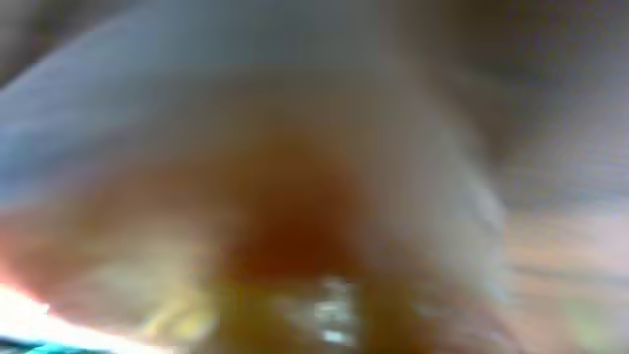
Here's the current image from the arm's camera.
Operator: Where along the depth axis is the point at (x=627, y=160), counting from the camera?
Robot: roughly 60 mm
